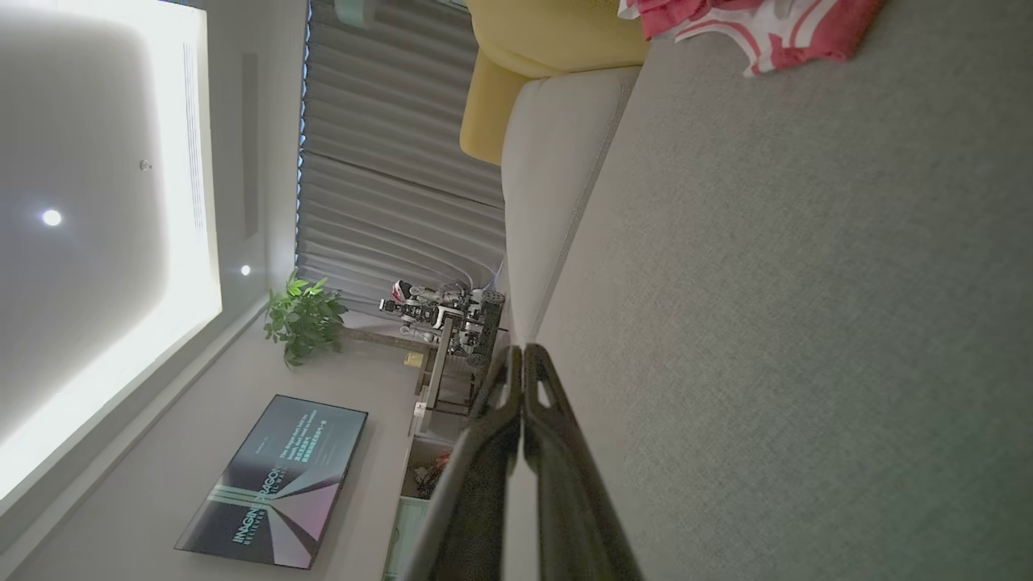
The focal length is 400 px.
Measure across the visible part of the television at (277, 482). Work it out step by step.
True size ≈ 72.5 cm
Edge pixels: (228, 464), (334, 504)
Size in the image = √((334 − 228)² + (504 − 464)²) = 113 px
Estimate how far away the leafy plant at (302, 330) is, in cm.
358.0
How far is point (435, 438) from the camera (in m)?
2.80
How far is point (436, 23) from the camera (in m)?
3.40
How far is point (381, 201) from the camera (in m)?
4.04
